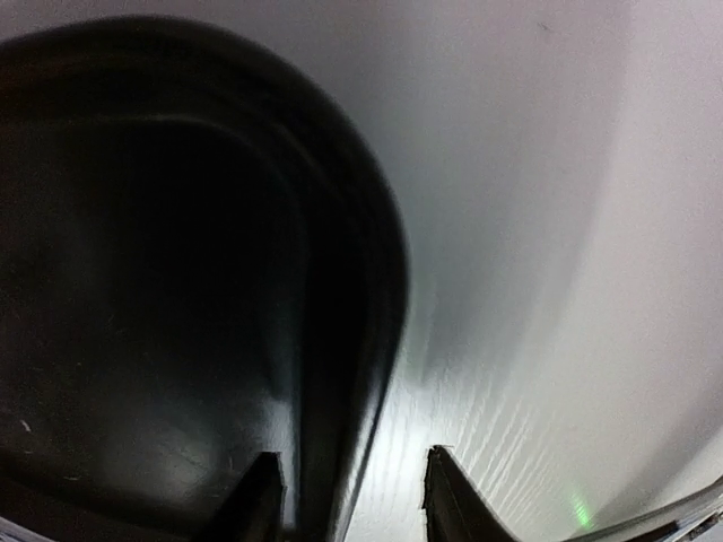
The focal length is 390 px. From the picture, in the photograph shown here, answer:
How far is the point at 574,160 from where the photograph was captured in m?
0.061

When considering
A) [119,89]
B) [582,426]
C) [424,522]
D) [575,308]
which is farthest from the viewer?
[424,522]

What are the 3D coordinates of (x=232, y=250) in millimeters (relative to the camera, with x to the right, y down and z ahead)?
(-22, -4, 70)

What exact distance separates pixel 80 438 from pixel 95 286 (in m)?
0.073

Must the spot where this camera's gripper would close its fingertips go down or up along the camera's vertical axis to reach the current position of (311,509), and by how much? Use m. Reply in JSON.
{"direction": "down", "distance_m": 0.034}

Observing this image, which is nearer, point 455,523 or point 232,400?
point 455,523

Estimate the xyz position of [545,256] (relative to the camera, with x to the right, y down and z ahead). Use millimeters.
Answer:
(39, -3, 72)

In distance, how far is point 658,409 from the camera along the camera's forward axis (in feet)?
0.364

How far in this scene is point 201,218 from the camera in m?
0.066

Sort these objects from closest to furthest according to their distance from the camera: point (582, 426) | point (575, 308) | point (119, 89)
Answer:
1. point (119, 89)
2. point (575, 308)
3. point (582, 426)

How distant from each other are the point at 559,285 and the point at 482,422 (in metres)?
0.050

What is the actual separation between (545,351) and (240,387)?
2.97 inches

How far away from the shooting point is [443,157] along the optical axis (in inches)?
2.40

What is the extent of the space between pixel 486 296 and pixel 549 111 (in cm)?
3.9

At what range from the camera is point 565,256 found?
0.237 feet

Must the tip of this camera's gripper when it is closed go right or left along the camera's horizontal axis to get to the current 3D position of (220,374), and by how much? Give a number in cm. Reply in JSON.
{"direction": "left", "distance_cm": 3.1}

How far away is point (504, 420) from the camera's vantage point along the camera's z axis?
10.3 cm

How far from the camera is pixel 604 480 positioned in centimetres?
14.5

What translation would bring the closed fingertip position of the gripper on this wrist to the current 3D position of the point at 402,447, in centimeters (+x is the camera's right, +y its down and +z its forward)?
(1.5, 0.1, 1.5)

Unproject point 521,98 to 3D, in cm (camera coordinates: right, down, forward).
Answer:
(2.7, -2.8, 5.5)

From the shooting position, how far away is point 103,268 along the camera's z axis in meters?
0.070

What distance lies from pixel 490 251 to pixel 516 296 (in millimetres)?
14

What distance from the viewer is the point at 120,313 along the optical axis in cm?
7.6

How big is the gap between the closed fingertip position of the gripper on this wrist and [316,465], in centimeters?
1.7

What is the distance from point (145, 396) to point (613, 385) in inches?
5.40

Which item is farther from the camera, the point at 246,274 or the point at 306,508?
the point at 306,508

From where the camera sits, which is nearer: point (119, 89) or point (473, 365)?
point (119, 89)
